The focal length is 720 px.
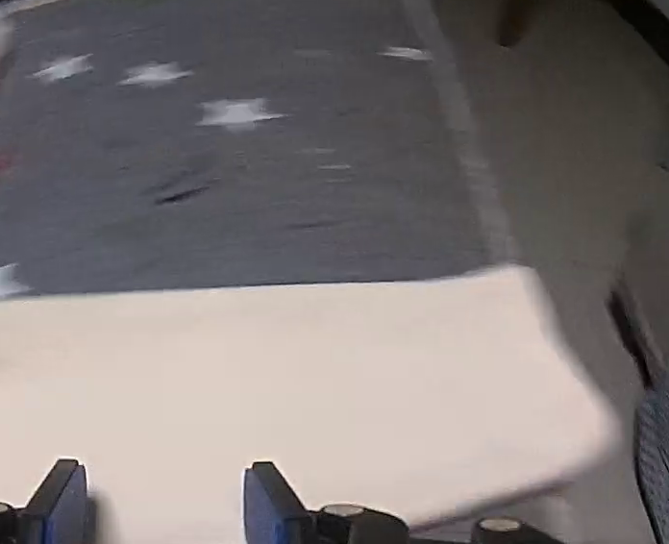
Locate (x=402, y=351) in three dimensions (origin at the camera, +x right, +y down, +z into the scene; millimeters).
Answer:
(21, 24, 220)

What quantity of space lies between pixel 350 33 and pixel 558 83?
6.068ft

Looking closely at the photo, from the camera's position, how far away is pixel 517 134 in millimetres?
1768

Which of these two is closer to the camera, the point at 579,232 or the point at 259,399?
the point at 259,399

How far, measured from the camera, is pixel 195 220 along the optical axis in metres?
0.26

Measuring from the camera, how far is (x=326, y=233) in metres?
0.27

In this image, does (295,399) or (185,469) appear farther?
(295,399)

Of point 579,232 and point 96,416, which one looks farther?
point 579,232

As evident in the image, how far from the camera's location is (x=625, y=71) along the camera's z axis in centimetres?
227.0

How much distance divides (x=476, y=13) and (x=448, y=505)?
2.42 m

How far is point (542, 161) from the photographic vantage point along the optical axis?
1700 mm

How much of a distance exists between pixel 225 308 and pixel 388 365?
0.05m

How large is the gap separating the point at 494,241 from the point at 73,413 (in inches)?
7.01

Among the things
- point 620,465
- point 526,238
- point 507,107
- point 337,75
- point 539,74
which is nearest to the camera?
point 337,75

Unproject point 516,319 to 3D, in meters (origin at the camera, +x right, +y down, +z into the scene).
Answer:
(0.061, 0.015, 0.233)

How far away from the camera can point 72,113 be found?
30.0 centimetres

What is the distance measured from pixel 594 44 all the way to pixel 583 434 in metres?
2.52

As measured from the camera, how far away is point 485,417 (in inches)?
8.11

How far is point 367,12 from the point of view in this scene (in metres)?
0.44

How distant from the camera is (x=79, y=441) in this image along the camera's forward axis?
17.6cm

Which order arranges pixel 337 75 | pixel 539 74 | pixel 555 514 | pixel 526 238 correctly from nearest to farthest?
pixel 555 514
pixel 337 75
pixel 526 238
pixel 539 74

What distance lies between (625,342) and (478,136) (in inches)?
41.87

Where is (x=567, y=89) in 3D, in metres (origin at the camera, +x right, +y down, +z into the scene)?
(0.723, -0.541, 2.039)
